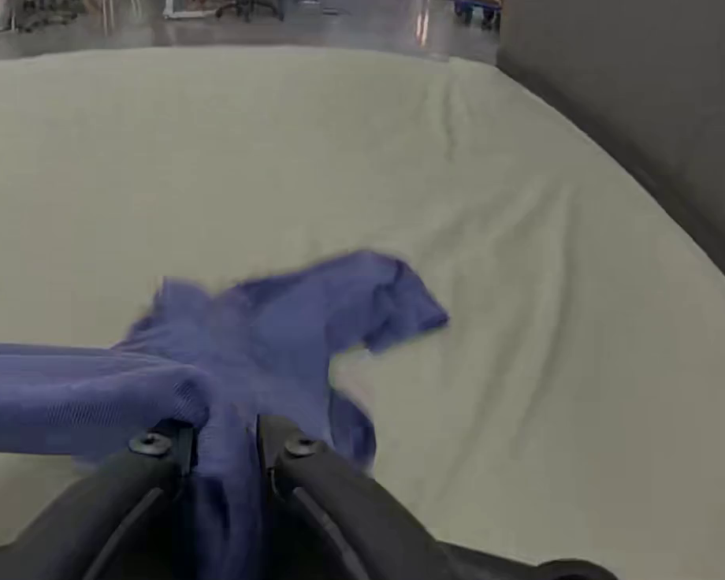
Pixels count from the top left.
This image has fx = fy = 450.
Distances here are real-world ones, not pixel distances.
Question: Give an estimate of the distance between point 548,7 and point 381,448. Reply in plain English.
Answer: It comes to 1.035 metres.

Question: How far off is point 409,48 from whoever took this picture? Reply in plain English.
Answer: Depth: 3.366 metres.

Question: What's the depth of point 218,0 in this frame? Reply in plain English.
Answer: It's 3.419 metres away.

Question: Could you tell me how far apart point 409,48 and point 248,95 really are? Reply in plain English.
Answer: roughly 3.135 metres

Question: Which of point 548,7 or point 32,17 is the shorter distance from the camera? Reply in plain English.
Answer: I'd say point 548,7.

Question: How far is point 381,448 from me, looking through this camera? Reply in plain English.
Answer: 0.307 metres.

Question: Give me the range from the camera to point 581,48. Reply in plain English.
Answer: Its depth is about 0.809 metres.

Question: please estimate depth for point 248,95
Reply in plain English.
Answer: Somewhere near 0.745 metres.

